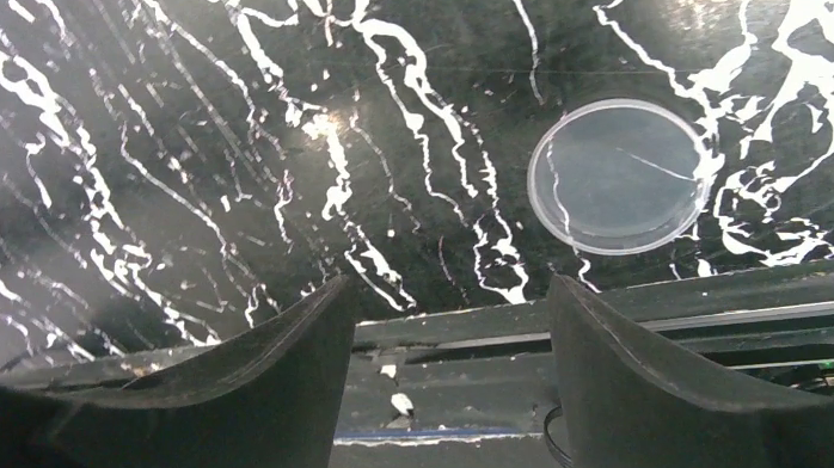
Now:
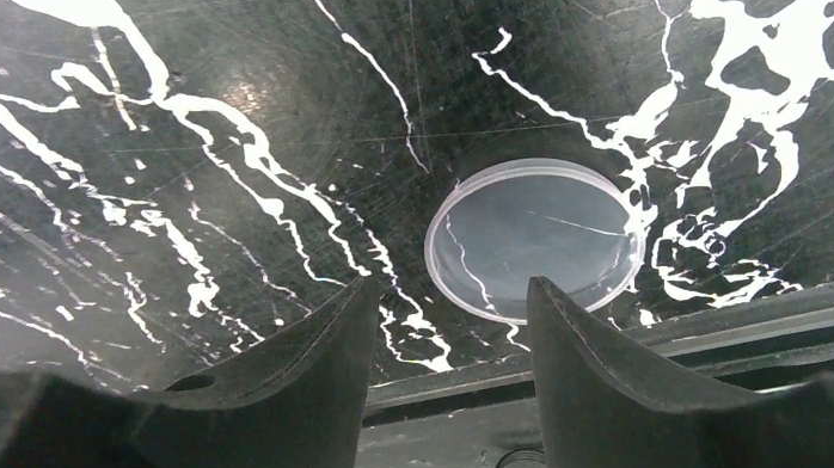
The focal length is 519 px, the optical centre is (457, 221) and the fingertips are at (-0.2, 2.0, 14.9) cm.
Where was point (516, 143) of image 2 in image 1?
[616, 85]
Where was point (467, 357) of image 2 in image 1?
[541, 291]
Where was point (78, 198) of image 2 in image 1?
[271, 99]
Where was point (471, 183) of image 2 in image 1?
[574, 115]
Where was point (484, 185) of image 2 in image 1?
[584, 118]
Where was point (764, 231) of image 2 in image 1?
[815, 190]
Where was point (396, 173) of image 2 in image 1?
[517, 102]
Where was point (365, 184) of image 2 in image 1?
[491, 109]
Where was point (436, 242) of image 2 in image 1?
[537, 168]
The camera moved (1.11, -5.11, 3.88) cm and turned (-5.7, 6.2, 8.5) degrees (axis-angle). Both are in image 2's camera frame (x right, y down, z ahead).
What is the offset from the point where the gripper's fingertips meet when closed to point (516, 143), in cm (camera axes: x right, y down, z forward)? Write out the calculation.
In image 1: (616, 85)
Lens distortion: small
With the camera's turn undone = (616, 85) rotated by (5.7, -6.2, -8.5) degrees = (535, 14)
Shift in y = 14 - 143 = -129 px
Pixels from centre = 14 - 221 = -207 px
Depth = (focal length * move down - pixels from centre * move ahead) / shift = (519 * (-5.11) - (-207) * 3.88) / (-129) = (-2652.09 - (-803.16)) / (-129) = -1848.93 / (-129) = 14.3 cm
Right of the camera = (x - centre x) * depth / focal length = (516 - 457) * 14.3 / 519 = 1.6 cm
Down from the camera = (y - centre y) * depth / focal length = (143 - 221) * 14.3 / 519 = -2.1 cm
Offset = (right, down, depth) - fingertips = (1.6, -2.1, 14.3) - (-0.2, 2.0, 14.9) = (1.8, -4.1, -0.6) cm
Between the fingers? no
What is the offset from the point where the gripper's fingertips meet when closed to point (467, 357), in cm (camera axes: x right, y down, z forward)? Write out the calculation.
In image 1: (541, 291)
Lens distortion: small
With the camera's turn undone = (541, 291) rotated by (5.7, -6.2, -8.5) degrees = (489, 230)
Shift in y = 230 - 357 = -127 px
Pixels from centre = 230 - 221 = 9 px
Depth = (focal length * move down - pixels from centre * move ahead) / shift = (519 * (-5.11) - 9 * 3.88) / (-127) = (-2652.09 - 34.92) / (-127) = -2687.01 / (-127) = 21.2 cm
Right of the camera = (x - centre x) * depth / focal length = (467 - 457) * 21.2 / 519 = 0.4 cm
Down from the camera = (y - centre y) * depth / focal length = (357 - 221) * 21.2 / 519 = 5.6 cm
Offset = (right, down, depth) - fingertips = (0.4, 5.6, 21.2) - (-0.2, 2.0, 14.9) = (0.6, 3.6, 6.3) cm
Between the fingers? no
